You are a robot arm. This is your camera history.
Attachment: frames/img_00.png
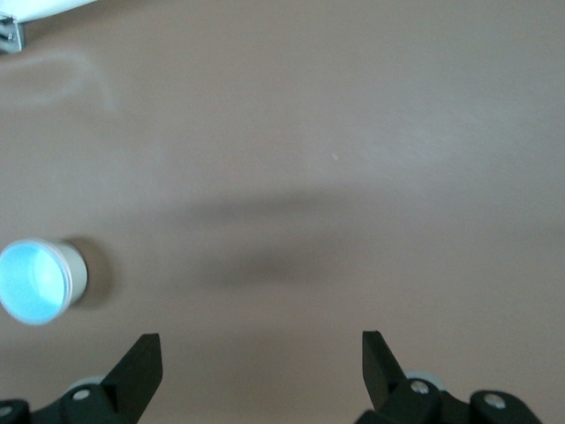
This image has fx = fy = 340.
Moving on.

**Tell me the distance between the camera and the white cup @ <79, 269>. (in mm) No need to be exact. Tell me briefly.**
The camera depth at the white cup @ <79, 269> is 530 mm.

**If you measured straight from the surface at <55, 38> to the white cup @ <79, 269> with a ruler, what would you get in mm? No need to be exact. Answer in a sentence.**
Measured in 3D, the distance from the surface at <55, 38> to the white cup @ <79, 269> is 352 mm.

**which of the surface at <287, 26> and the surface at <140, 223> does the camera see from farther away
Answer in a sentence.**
For the surface at <287, 26> versus the surface at <140, 223>, the deeper object is the surface at <140, 223>.

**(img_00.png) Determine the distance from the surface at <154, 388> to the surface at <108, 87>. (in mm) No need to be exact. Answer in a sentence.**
As the crow flies, the surface at <154, 388> to the surface at <108, 87> is 485 mm.

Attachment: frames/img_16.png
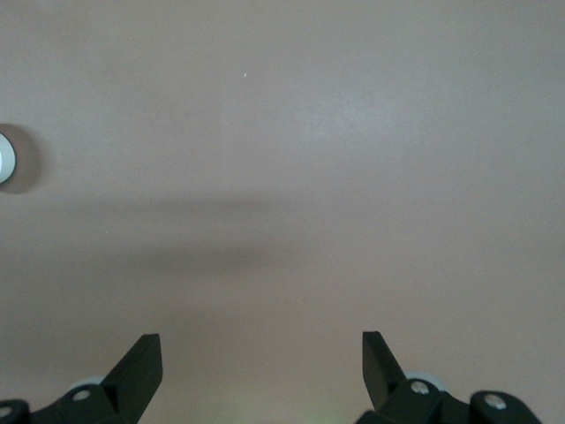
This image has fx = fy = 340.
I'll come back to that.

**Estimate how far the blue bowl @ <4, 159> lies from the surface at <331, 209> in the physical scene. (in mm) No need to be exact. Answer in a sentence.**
A straight line from the surface at <331, 209> to the blue bowl @ <4, 159> would be 570 mm long.

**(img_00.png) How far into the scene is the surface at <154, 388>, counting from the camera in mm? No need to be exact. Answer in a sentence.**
The surface at <154, 388> lies at roughly 142 mm from the camera.

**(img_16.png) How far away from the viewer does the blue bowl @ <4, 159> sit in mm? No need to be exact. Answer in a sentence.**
As far as I can tell, the blue bowl @ <4, 159> is 582 mm from the camera.

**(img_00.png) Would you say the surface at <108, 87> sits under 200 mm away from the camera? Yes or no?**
no

